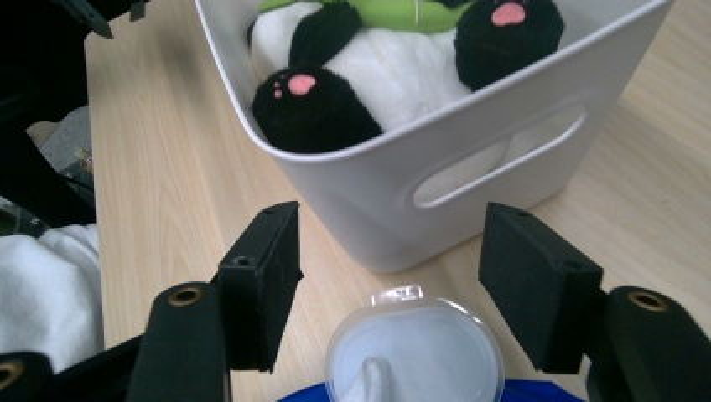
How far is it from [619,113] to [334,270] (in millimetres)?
241

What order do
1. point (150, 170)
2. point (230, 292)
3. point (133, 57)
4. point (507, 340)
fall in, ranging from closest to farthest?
point (230, 292)
point (507, 340)
point (150, 170)
point (133, 57)

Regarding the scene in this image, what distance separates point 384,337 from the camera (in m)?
0.19

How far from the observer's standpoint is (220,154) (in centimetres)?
34.3

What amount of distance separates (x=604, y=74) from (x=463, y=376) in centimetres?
14.0

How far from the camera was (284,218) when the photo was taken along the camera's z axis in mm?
92

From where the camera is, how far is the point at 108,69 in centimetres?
46.6

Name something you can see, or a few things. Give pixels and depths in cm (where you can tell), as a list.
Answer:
- panda (369, 79): 18.4 cm
- clear round lid (413, 354)
- bin wall (468, 154): 14.3 cm

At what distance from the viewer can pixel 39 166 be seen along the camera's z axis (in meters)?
0.48

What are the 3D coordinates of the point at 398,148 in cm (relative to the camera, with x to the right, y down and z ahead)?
(1.4, -1.8, 12.1)

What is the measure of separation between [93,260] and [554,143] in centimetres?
47.5

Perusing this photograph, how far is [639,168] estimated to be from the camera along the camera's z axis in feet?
0.80

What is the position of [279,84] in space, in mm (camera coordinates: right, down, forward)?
(-33, -51, 158)

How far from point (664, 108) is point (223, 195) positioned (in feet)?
1.15

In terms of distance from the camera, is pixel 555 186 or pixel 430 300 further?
pixel 555 186

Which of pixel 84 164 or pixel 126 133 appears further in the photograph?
pixel 84 164

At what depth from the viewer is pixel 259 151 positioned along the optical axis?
334 mm

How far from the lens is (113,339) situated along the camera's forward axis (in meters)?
0.27
